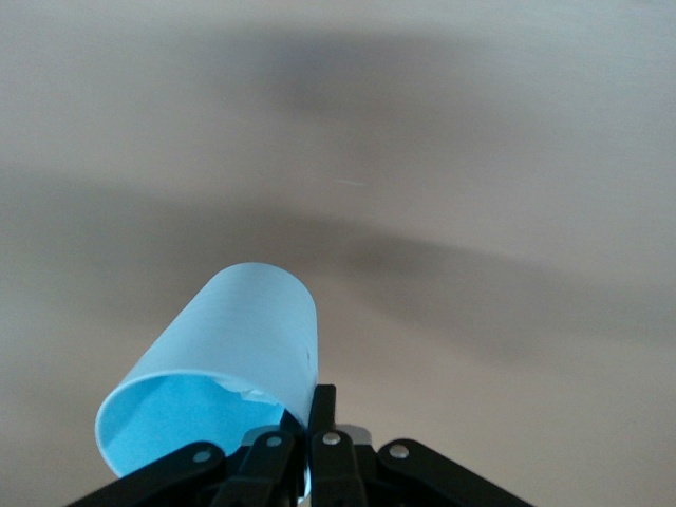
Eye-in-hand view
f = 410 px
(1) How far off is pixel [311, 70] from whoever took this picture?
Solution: approx. 21.9 cm
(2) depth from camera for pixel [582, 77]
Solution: approx. 19.0 cm
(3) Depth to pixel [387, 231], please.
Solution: approx. 25.3 cm
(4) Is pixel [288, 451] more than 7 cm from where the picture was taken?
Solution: yes
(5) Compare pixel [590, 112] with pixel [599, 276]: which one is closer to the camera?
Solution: pixel [590, 112]
